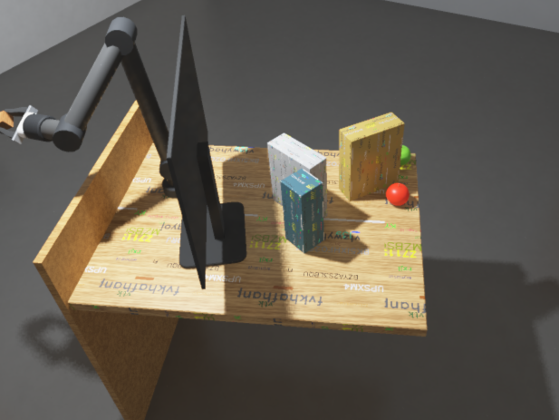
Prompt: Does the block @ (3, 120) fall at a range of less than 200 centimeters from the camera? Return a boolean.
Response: true

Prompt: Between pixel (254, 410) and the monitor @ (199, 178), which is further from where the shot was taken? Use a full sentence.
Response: From the camera's viewpoint, the farther of the monitor @ (199, 178) and pixel (254, 410) is pixel (254, 410).

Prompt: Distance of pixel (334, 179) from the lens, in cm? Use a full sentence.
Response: As far as I can tell, pixel (334, 179) is 154 centimeters from the camera.

